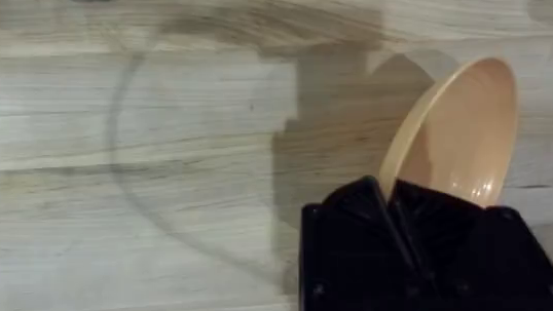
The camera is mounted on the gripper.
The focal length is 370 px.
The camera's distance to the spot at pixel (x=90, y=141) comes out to 0.330m.
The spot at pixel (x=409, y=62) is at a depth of 0.327m.
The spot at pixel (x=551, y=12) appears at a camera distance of 0.325m.
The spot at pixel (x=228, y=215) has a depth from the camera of 0.341m.
